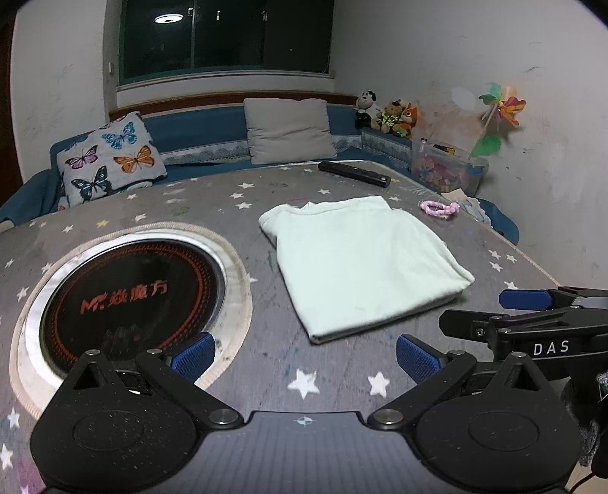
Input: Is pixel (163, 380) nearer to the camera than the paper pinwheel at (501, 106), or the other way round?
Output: Pixel (163, 380)
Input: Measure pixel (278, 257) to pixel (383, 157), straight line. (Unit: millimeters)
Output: ~1795 millimetres
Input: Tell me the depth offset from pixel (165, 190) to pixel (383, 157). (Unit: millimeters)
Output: ~1342 millimetres
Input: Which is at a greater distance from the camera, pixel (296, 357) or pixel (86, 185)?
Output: Pixel (86, 185)
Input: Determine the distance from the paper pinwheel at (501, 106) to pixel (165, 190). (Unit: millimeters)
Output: ~1539 millimetres
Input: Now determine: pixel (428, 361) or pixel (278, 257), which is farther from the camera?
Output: Pixel (278, 257)
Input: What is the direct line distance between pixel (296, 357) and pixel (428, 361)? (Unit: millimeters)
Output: ~141 millimetres
